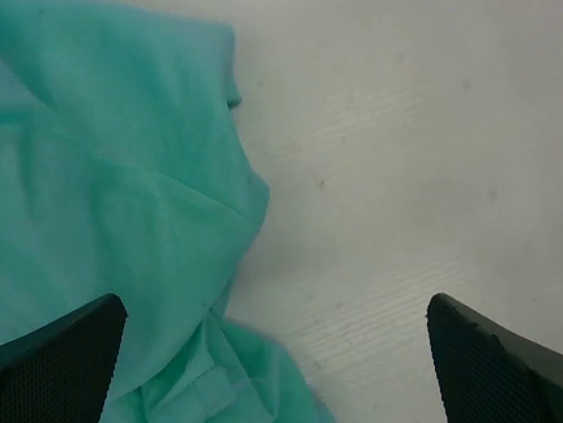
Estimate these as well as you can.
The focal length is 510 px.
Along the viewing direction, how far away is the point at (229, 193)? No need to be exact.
0.23 meters
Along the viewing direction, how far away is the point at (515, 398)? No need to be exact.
0.09 meters
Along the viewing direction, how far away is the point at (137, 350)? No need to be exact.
0.24 meters
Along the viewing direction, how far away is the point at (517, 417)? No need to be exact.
0.09 meters
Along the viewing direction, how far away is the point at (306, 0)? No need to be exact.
0.30 meters
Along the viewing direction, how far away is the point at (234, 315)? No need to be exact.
0.30 meters
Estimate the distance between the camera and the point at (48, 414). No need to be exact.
0.10 meters
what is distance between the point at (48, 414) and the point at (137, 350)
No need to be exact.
0.14 meters
